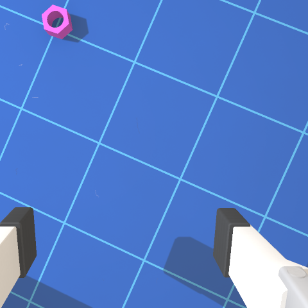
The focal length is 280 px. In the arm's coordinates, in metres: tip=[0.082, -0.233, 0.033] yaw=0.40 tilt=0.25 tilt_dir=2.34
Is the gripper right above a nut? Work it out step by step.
Nut: at (54, 15)
Where the gripper would land: (132, 210)
Gap right in the image ≈ -0.052 m
Gap up in the image ≈ 0.124 m
Image right, in the arm's axes = (cos(yaw), sin(yaw)) = (cos(0.40), sin(0.40)) = (0.921, 0.389)
Image up, in the arm's axes = (-sin(yaw), cos(yaw)) = (-0.389, 0.921)
Move = gap right · image right + gap up · image up = -0.052 · (0.921, 0.389) + 0.124 · (-0.389, 0.921) = (-0.096, 0.094) m
New position = tip + move = (0.082, -0.233) + (-0.096, 0.094) = (-0.014, -0.139) m
Length of the move = √((-0.096)² + 0.094²) = 0.134 m
Lined up (within 0.02 m)? 0.134 ≥ 0.02, so no
